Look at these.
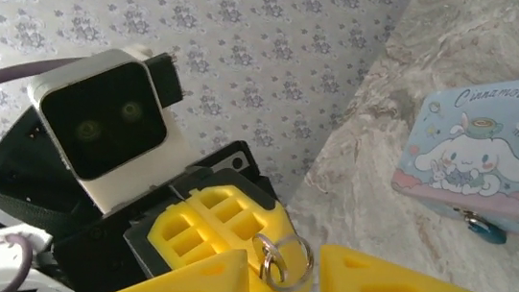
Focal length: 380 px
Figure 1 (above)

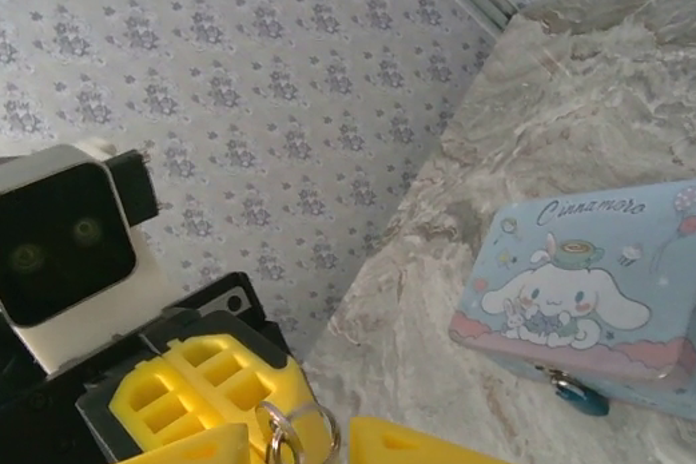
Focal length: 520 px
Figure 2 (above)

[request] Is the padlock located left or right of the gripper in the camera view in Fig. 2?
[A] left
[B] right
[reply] [B]
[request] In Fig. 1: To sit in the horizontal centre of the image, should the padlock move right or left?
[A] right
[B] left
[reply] [B]
